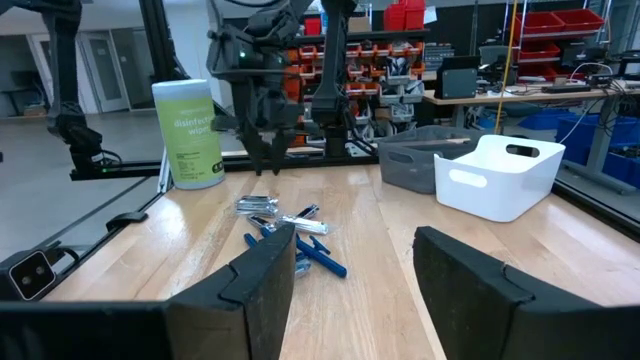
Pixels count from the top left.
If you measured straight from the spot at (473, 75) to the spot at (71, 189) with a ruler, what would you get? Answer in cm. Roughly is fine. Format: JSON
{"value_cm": 341}
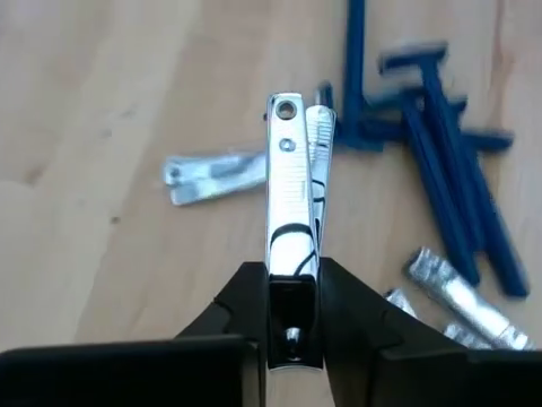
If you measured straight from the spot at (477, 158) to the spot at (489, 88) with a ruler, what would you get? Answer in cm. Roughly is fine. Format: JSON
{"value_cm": 5}
